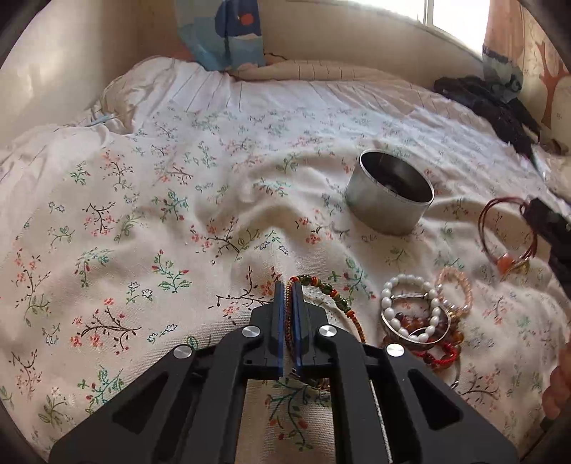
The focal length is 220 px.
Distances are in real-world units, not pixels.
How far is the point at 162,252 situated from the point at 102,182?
0.147m

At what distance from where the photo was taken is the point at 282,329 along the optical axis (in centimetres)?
8.5

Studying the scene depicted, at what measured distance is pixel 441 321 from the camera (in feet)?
0.457

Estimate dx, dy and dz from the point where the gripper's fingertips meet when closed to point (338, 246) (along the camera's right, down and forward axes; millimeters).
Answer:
(47, -23, 54)

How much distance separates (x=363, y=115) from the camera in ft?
1.516

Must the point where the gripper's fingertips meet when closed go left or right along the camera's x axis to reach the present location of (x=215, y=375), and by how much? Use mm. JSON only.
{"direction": "left", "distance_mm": 21}

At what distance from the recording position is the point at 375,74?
0.676 metres

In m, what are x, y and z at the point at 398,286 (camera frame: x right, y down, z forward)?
(0.103, 0.048, 0.174)

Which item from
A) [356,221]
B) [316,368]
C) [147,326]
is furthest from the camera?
[356,221]

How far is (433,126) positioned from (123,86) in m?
0.936

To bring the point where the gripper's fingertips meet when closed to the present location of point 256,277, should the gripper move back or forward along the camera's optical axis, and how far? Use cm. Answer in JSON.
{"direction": "forward", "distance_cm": 3.3}

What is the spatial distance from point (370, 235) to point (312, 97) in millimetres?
522

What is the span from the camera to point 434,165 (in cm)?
27.2

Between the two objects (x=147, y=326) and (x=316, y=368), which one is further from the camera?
(x=147, y=326)

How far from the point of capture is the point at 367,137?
13.78 inches

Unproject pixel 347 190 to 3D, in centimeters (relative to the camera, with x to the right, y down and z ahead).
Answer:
(7.5, -5.0, 24.8)

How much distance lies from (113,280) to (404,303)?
248mm

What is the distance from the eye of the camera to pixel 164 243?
19.8 centimetres

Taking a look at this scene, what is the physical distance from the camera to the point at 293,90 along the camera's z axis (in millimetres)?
594

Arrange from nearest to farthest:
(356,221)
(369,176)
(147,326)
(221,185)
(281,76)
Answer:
(147,326)
(369,176)
(356,221)
(221,185)
(281,76)

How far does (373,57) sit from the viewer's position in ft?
2.441

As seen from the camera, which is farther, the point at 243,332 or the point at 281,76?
the point at 281,76

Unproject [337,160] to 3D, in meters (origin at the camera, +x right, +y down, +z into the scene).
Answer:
(0.072, -0.097, 0.278)

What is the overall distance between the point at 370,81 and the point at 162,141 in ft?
2.504

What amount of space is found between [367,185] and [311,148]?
0.405ft

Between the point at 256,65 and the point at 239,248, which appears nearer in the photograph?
the point at 239,248

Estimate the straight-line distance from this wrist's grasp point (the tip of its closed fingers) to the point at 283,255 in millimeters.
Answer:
48
